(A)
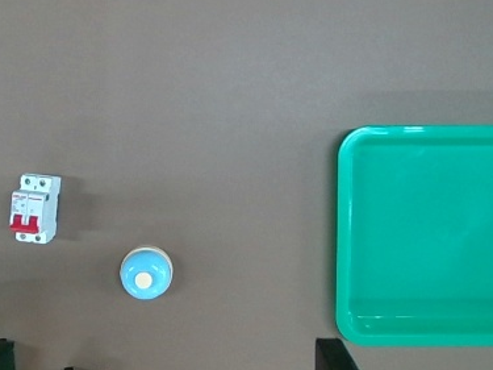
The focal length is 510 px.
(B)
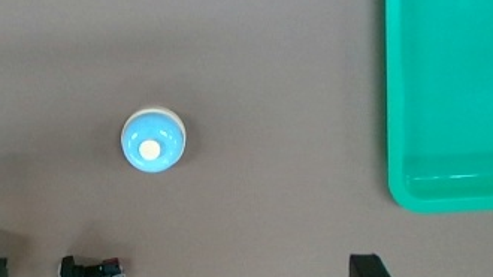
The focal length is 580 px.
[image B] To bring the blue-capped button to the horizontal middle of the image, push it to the right.
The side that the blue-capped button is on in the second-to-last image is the left.
